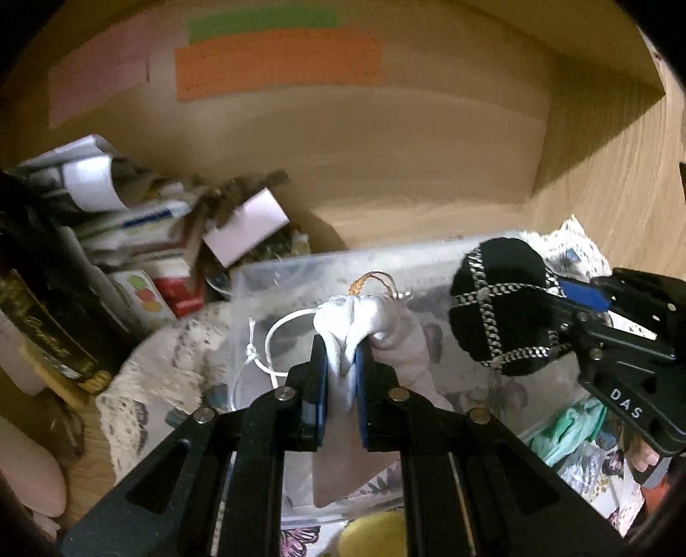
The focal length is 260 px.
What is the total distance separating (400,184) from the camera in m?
0.304

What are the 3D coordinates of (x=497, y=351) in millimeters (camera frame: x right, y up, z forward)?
(96, -46, 139)

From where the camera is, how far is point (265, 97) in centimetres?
20.0

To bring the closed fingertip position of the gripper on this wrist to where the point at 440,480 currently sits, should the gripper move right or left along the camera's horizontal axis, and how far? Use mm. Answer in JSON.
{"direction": "right", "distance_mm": 23}

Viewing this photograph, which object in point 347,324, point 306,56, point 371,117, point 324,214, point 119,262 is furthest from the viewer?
point 324,214

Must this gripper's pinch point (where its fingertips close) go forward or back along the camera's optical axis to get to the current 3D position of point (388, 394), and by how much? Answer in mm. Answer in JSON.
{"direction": "back", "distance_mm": 51}

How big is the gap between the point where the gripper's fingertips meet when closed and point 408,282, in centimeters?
15.2

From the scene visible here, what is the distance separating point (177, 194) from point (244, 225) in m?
0.064

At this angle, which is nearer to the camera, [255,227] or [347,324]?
[347,324]

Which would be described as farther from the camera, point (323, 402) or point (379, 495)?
point (379, 495)

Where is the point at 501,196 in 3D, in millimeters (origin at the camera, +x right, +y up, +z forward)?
(257, 130, 358)

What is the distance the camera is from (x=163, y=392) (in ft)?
0.436

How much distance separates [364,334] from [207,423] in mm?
73

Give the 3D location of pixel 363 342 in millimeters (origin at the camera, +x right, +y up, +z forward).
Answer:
(9, -28, 111)

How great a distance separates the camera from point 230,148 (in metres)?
0.223

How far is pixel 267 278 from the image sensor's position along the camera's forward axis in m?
0.185

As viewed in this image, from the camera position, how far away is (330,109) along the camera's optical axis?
0.226 meters

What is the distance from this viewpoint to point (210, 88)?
17.6cm

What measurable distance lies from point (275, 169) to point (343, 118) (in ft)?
0.289

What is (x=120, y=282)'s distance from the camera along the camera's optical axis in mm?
146

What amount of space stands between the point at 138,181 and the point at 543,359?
1.143ft

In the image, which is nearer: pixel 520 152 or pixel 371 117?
pixel 371 117

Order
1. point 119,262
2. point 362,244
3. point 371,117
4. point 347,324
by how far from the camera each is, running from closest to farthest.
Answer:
point 347,324 < point 119,262 < point 371,117 < point 362,244

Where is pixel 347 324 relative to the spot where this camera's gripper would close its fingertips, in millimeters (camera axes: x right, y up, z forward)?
(2, 14, -17)

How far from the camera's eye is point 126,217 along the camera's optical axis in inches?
5.41

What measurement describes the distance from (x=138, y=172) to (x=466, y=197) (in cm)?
41.1

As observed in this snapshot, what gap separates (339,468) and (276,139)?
0.268 meters
